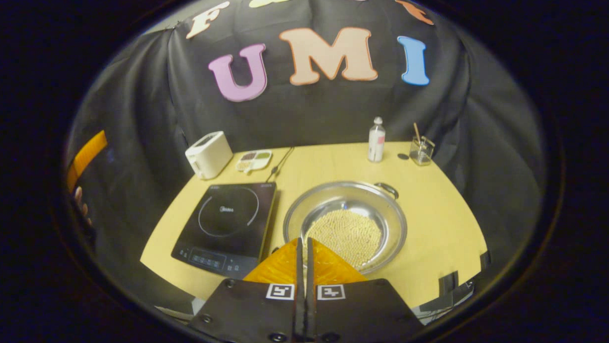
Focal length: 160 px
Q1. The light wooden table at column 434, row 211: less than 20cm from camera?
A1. no

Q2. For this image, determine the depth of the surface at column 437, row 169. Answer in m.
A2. Maybe 0.503m.

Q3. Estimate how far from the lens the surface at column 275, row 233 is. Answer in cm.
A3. The camera is 39.5cm from the surface at column 275, row 233.

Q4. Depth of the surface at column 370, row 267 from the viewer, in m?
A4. The depth is 0.243m.

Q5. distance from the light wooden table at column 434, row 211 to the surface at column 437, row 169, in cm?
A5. It comes to 26.6cm.

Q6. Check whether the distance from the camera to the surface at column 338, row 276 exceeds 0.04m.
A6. yes

